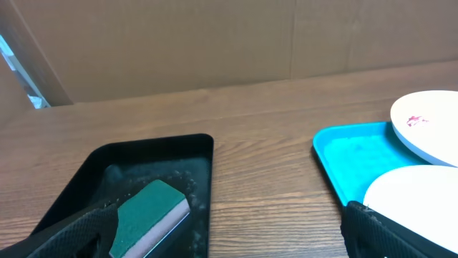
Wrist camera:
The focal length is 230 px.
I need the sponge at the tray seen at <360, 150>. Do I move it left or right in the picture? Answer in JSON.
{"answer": "right"}
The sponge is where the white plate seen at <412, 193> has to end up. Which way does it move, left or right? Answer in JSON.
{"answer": "left"}
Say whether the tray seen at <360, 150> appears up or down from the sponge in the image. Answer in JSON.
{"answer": "up"}
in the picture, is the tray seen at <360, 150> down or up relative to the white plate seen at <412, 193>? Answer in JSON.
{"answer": "up"}
